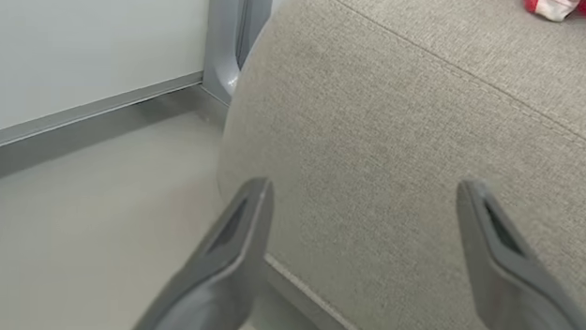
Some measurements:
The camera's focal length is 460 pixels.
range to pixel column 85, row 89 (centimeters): 53.7
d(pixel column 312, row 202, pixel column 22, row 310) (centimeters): 29.4
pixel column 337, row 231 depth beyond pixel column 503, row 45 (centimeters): 5.7
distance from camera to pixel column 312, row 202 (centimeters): 32.6
